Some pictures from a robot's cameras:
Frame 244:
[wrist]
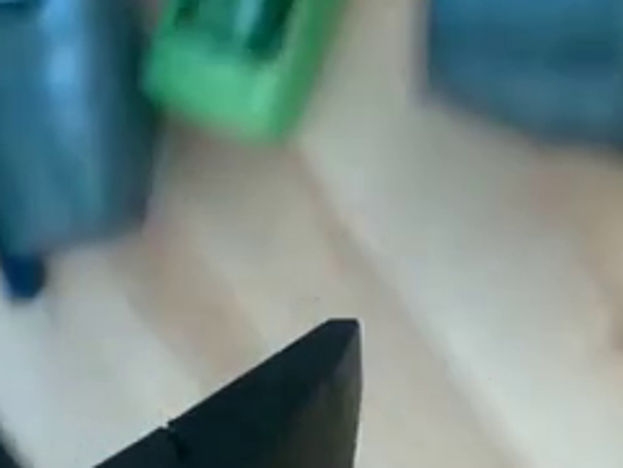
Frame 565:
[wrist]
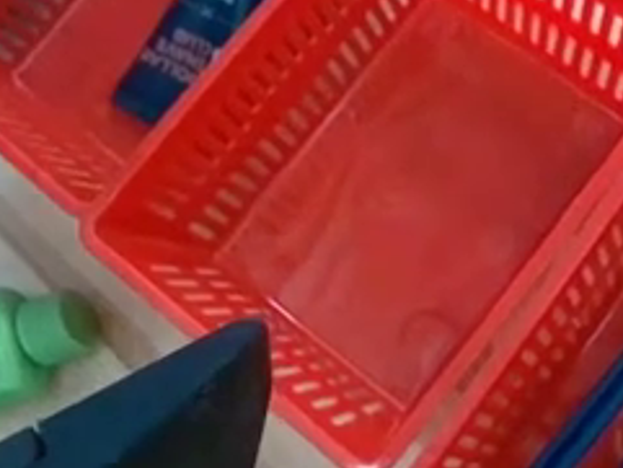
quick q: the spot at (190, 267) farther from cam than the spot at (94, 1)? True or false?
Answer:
false
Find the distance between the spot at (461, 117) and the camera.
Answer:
From where the picture was taken, the spot at (461, 117) is about 28.8cm away.
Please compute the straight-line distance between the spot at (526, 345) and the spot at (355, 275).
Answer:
The distance separating the spot at (526, 345) and the spot at (355, 275) is roughly 8.3cm.
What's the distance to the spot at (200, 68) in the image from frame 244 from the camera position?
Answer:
The spot at (200, 68) in the image from frame 244 sits 19.8cm from the camera.
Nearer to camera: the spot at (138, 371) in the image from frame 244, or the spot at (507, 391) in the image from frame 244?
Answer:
Between the spot at (138, 371) in the image from frame 244 and the spot at (507, 391) in the image from frame 244, the one that comes first in depth is the spot at (507, 391) in the image from frame 244.
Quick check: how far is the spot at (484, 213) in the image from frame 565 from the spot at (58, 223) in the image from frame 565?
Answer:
Straight-line distance, the spot at (484, 213) in the image from frame 565 to the spot at (58, 223) in the image from frame 565: 15.4cm.
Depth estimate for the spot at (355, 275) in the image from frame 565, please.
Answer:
The distance from the camera to the spot at (355, 275) in the image from frame 565 comes out to 28.6cm.
